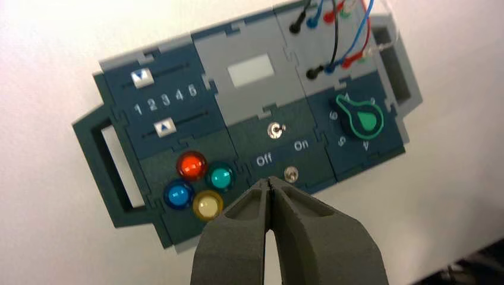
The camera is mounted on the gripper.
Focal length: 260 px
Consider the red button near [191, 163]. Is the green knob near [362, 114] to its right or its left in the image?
right
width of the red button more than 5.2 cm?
No
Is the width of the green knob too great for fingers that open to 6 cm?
No
